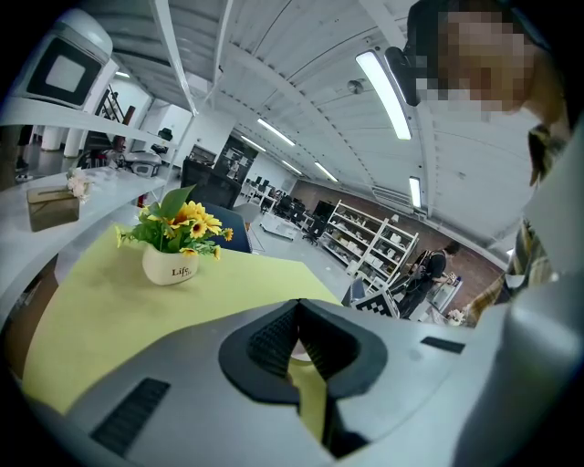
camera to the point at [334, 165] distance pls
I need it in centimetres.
448.6 cm
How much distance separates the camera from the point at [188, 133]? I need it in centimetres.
323.6 cm
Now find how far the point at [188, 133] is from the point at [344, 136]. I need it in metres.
4.685 m
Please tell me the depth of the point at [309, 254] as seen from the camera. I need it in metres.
3.752 m
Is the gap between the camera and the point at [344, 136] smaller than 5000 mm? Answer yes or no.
yes
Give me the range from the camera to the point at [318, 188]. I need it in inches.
198.4 in
